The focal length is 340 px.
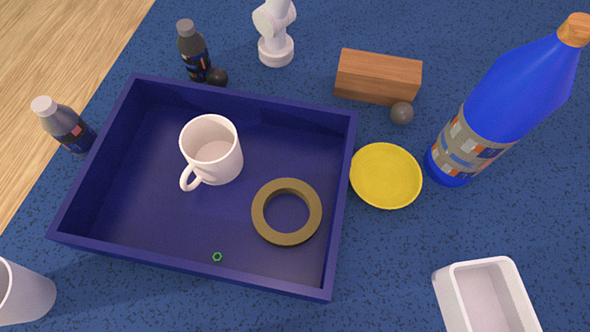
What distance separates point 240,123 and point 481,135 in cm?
39.6

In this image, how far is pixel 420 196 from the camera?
58.0cm

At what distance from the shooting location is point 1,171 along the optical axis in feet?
4.933

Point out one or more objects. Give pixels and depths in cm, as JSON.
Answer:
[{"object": "bowl", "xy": [386, 175], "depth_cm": 59.1}, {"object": "ball", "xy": [402, 113], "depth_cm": 60.7}, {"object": "block", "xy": [377, 78], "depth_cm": 59.8}]

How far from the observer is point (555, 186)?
23.31 inches

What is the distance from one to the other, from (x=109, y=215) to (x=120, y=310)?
0.495 ft

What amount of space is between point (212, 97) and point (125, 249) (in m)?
0.282

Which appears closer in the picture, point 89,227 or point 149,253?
point 149,253

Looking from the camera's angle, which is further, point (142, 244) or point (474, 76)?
point (474, 76)

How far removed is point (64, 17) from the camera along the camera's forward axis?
6.307 ft

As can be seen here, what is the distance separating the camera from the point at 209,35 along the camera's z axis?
73.4 cm

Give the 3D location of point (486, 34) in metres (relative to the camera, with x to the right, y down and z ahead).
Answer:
(0.422, -0.289, 0.748)

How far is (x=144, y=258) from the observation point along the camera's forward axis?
454 millimetres

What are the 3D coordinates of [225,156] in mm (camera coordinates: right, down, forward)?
(-105, -15, 511)

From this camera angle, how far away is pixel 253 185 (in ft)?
1.905

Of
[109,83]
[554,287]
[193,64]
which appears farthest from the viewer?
[109,83]

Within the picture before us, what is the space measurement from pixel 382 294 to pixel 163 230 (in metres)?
0.356

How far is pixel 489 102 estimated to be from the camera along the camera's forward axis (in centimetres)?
41.2
